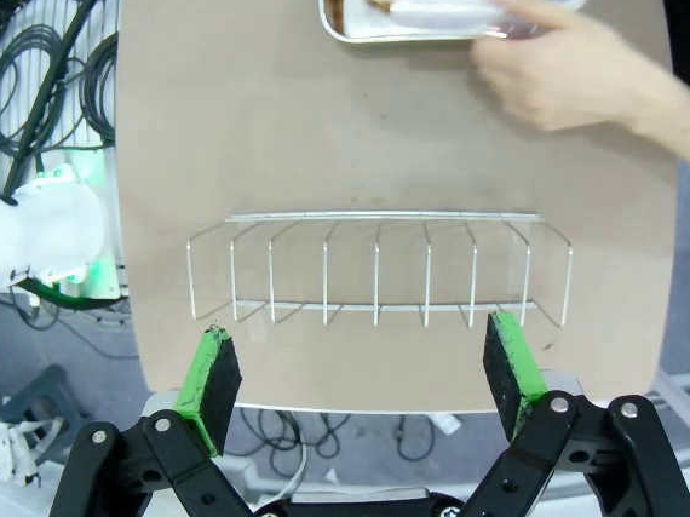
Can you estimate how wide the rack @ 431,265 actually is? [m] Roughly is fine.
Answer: Looks like 0.11 meters.
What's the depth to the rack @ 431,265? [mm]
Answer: I'd say 413 millimeters.
